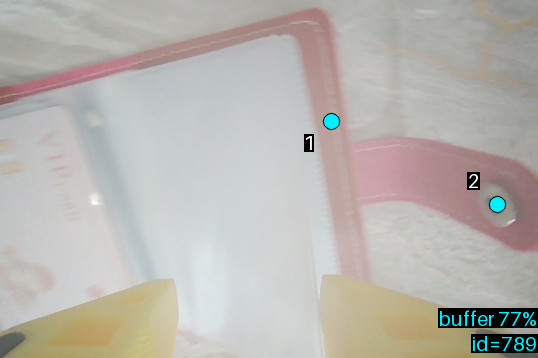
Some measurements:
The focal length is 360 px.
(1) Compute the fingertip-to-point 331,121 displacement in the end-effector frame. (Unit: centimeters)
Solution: 2.5 centimeters to the right; 3.5 centimeters up; 3.5 centimeters forward
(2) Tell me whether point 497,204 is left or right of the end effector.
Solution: right
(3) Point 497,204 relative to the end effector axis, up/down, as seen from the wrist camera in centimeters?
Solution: 2.9 centimeters up
